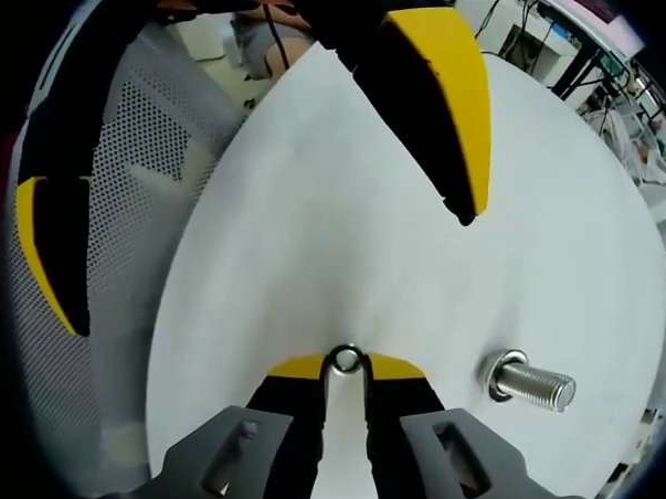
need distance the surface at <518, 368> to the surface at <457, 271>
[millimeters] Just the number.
73
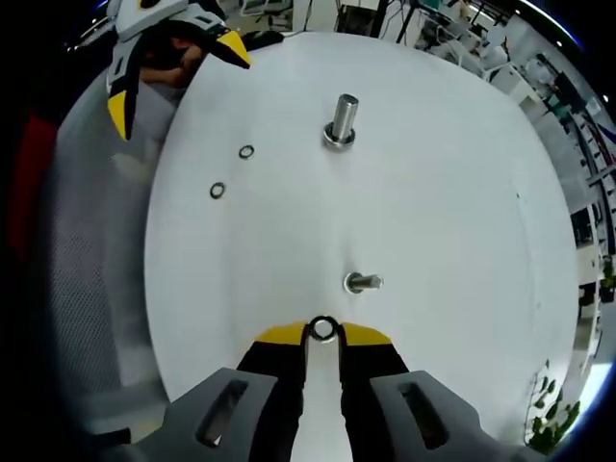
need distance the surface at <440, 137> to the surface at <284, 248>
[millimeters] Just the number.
276
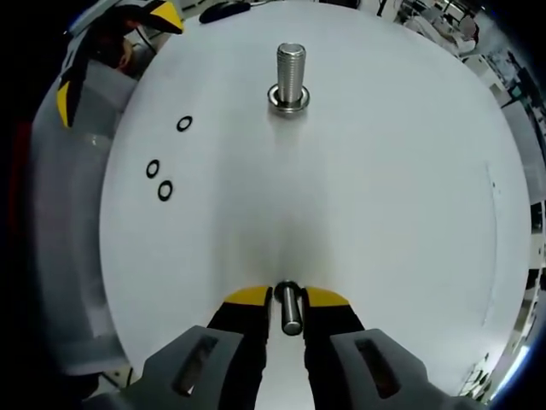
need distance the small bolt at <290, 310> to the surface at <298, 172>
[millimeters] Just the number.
99
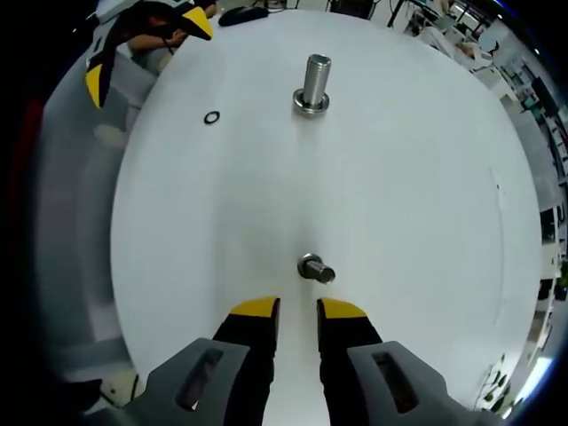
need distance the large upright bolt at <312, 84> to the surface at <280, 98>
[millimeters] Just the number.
54
